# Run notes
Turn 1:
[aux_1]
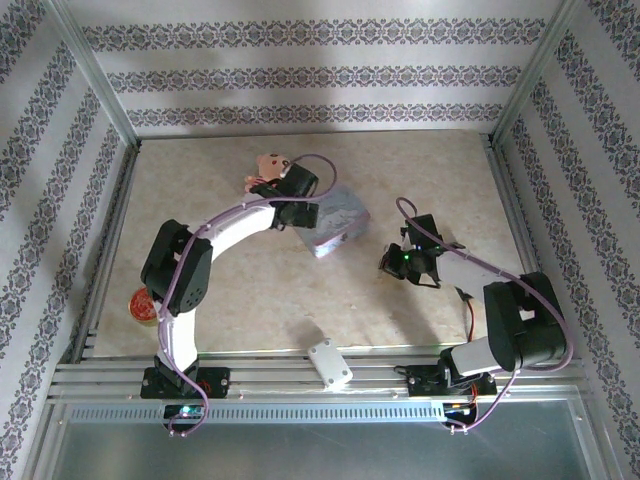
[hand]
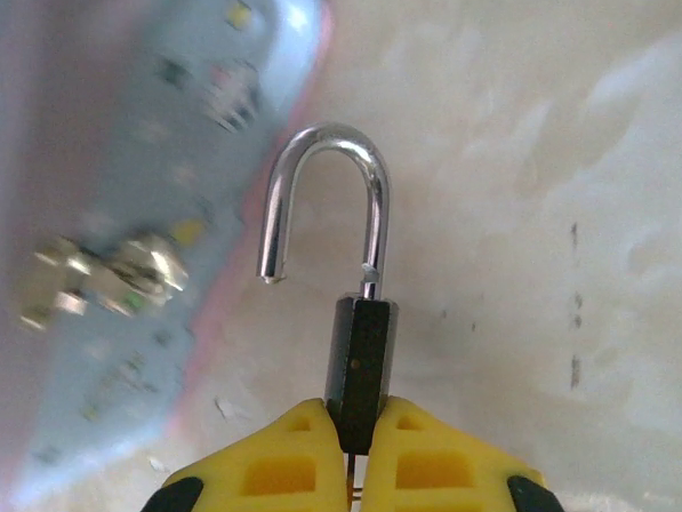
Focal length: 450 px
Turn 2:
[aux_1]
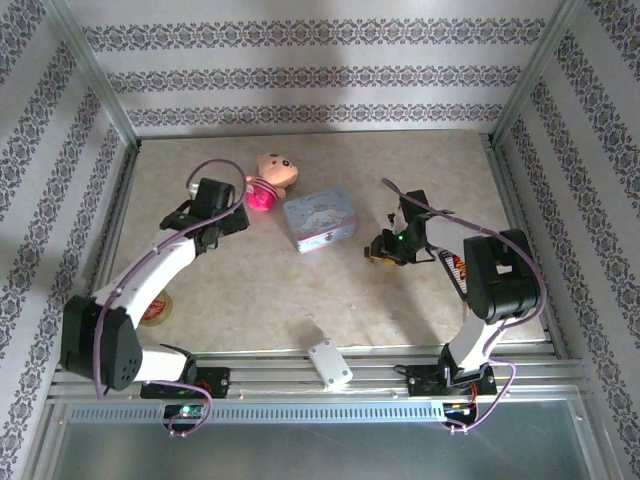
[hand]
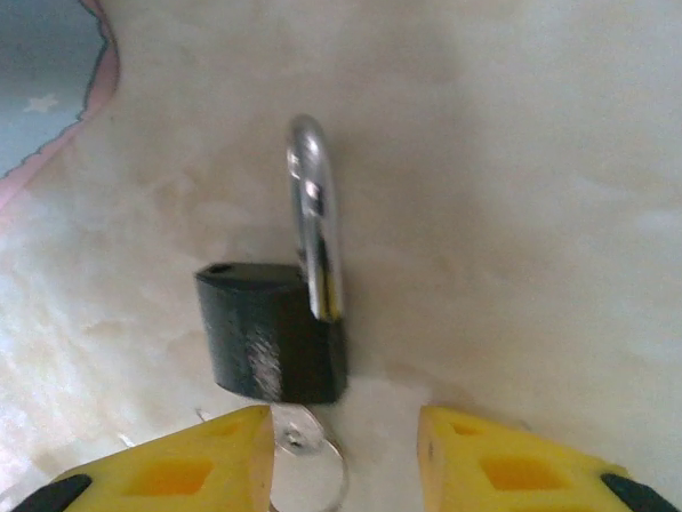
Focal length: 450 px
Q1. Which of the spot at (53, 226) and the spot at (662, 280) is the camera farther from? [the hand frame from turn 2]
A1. The spot at (53, 226)

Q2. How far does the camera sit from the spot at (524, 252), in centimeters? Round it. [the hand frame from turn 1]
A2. About 11 cm

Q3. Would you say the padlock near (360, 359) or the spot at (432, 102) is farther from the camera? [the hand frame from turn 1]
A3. The spot at (432, 102)

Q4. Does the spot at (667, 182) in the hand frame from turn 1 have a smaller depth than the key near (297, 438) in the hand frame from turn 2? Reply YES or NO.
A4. YES

